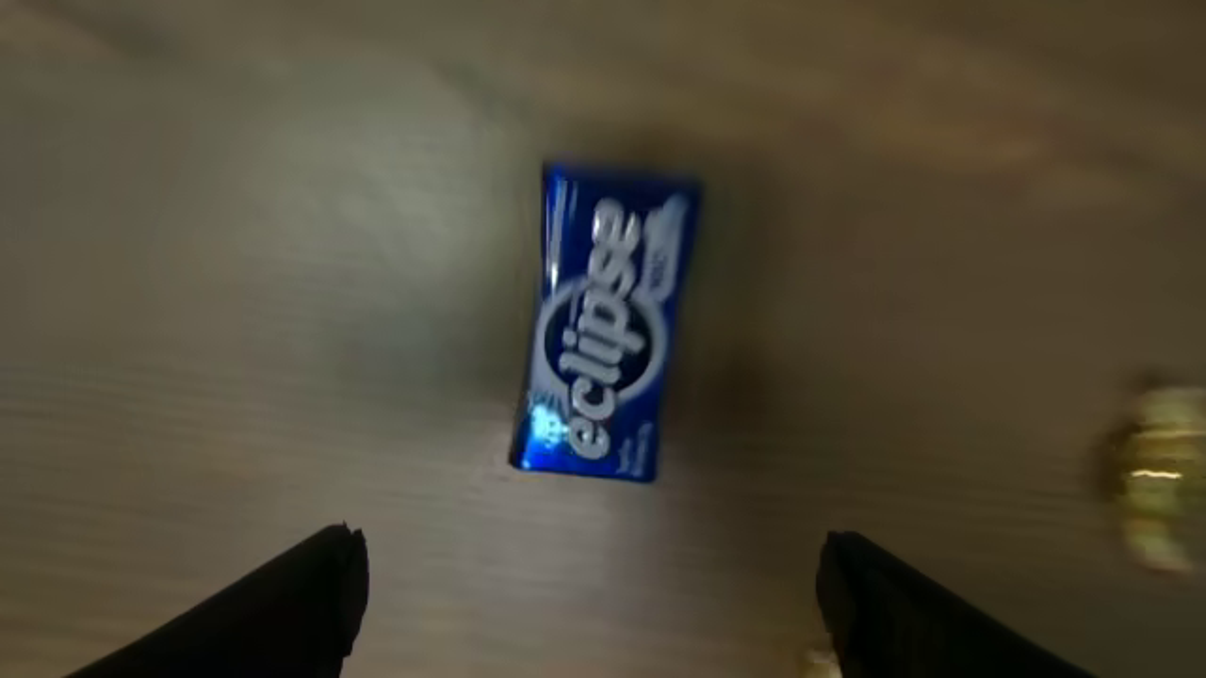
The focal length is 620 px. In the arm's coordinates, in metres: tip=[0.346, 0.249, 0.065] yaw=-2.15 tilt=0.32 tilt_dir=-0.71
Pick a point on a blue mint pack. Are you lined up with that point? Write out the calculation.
Blue mint pack: at (607, 322)
Going straight down, the gripper lands at: (594, 430)
Error right in the image ≈ 0.002 m
Error up in the image ≈ 0.028 m
Image right, in the arm's axes = (cos(yaw), sin(yaw)) = (cos(-2.15), sin(-2.15)) = (-0.547, -0.837)
Image up, in the arm's axes = (-sin(yaw), cos(yaw)) = (0.837, -0.547)
Move = error right · image right + error up · image up = 0.002 · (-0.547, -0.837) + 0.028 · (0.837, -0.547) = (0.022, -0.017) m
New position = tip + move = (0.346, 0.249) + (0.022, -0.017) = (0.368, 0.232) m
Distance to move = √(0.022² + (-0.017)²) = 0.028 m
Lined up (within 0.02 m)? 0.028 ≥ 0.02, so no
